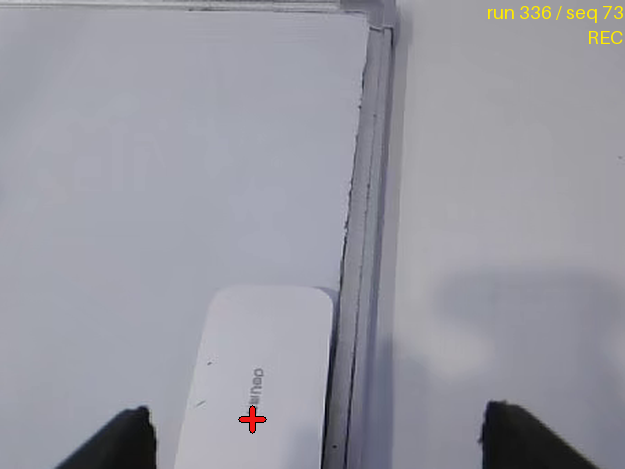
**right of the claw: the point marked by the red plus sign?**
No.

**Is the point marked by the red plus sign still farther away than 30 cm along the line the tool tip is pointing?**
No.

